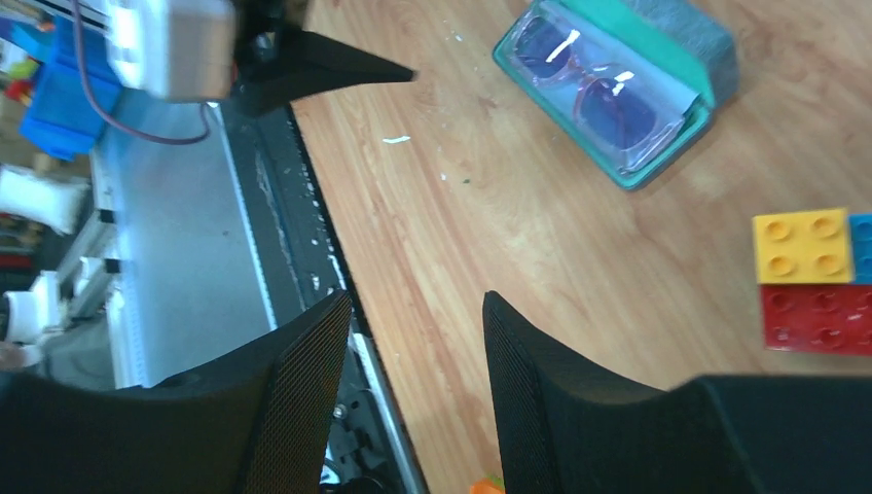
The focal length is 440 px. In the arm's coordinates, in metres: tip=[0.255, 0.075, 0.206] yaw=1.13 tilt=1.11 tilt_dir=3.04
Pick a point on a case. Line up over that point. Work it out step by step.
Case: at (670, 35)
Going straight down, the gripper lands at: (579, 304)
Gap right in the picture ≈ 0.074 m
Gap up in the picture ≈ 0.128 m
Picture right, in the arm's axes = (cos(yaw), sin(yaw)) = (cos(1.13), sin(1.13)) = (0.427, 0.904)
Picture up, in the arm's axes = (-sin(yaw), cos(yaw)) = (-0.904, 0.427)
Move = gap right * picture right + gap up * picture up = 0.074 * (0.427, 0.904) + 0.128 * (-0.904, 0.427) = (-0.084, 0.122) m
New position = tip + move = (0.255, 0.075) + (-0.084, 0.122) = (0.171, 0.197) m
Distance to move = sqrt((-0.084)^2 + 0.122^2) = 0.148 m
Lined up before the move (within 0.02 m)? 0.148 >= 0.02, so no
